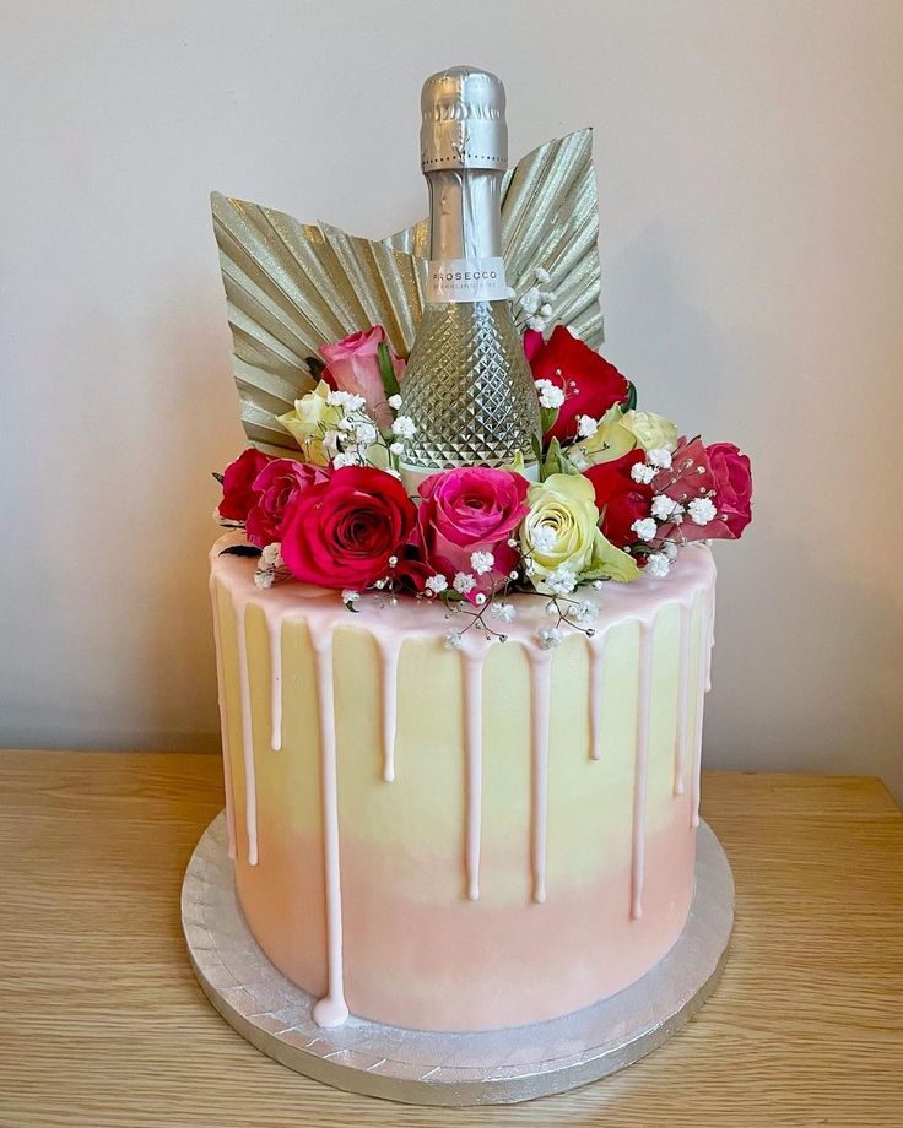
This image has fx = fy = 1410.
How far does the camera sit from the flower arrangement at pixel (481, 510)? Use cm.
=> 57.3 cm
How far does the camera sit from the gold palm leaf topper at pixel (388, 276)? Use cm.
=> 71.4 cm
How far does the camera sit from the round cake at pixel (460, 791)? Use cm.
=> 59.4 cm
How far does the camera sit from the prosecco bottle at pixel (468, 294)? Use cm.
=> 61.9 cm
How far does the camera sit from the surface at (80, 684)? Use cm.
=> 91.6 cm
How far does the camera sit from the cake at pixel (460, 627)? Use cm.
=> 58.5 cm
